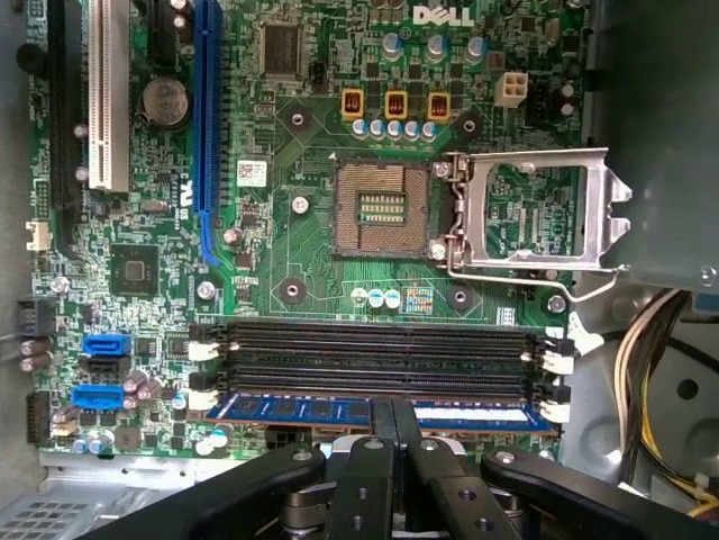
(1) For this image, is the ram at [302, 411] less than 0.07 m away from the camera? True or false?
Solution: False.
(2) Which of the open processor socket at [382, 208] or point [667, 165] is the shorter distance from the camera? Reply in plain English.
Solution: Closer: point [667, 165]
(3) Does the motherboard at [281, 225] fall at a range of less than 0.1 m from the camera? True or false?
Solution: False.
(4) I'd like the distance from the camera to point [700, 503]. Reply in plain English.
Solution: Roughly 0.179 m from the viewpoint.
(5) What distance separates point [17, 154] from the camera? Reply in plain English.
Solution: Somewhere near 0.192 m.
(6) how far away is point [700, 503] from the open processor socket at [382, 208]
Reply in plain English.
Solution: Around 0.178 m, point to point.
